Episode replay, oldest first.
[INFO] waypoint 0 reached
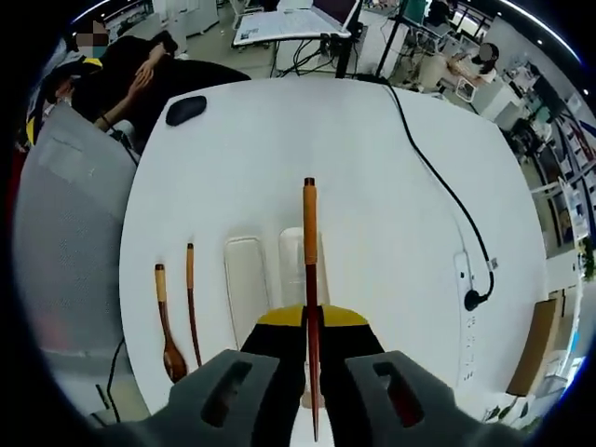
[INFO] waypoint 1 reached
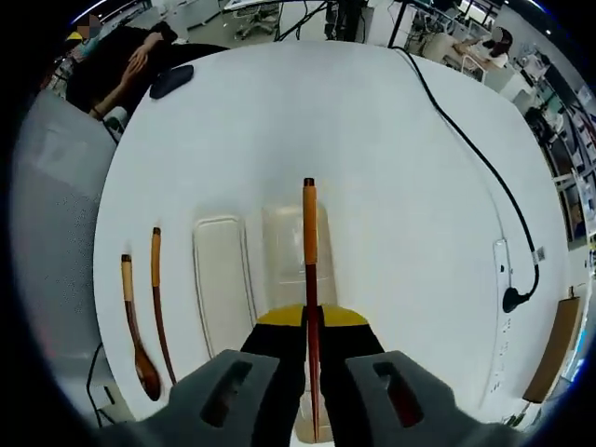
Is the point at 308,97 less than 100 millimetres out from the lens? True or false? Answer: False
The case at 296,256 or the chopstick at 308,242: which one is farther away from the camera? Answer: The case
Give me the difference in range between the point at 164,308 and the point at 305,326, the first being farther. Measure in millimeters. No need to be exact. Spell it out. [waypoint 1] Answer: Sixty-three millimetres
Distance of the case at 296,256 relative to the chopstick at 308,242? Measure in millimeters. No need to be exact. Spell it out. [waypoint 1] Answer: Thirty-six millimetres
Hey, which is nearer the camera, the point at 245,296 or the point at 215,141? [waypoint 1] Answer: The point at 245,296
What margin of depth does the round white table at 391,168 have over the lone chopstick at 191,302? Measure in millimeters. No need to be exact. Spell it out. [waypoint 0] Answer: Ninety-nine millimetres
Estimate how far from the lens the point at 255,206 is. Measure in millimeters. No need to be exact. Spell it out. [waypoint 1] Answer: One hundred eighty-one millimetres
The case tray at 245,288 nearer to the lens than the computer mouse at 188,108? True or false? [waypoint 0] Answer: True
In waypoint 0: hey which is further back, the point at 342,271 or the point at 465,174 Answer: The point at 465,174
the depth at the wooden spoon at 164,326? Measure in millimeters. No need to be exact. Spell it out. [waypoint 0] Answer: One hundred eighty-nine millimetres
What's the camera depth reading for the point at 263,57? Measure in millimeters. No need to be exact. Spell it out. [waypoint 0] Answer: One thousand eight hundred eleven millimetres
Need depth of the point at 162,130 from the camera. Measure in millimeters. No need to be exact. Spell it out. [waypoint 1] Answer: Two hundred thirteen millimetres
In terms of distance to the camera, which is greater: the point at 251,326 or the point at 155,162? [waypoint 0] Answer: The point at 155,162
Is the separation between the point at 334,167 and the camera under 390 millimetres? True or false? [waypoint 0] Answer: True
